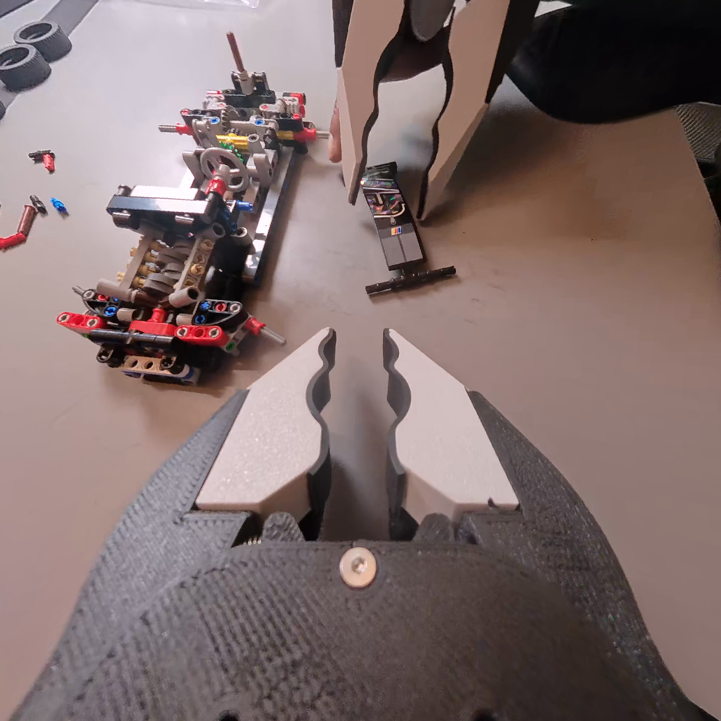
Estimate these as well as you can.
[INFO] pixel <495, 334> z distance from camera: 0.172 m
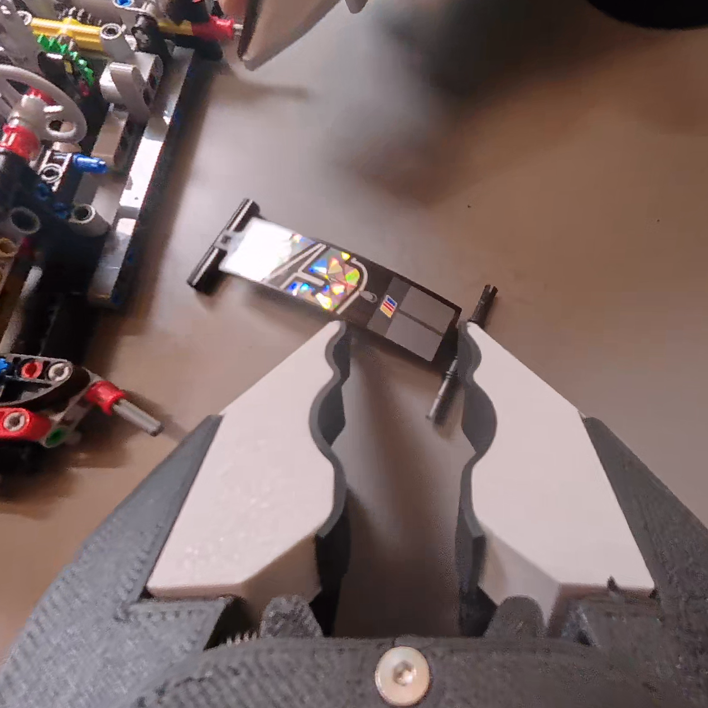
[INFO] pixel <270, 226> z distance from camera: 0.169 m
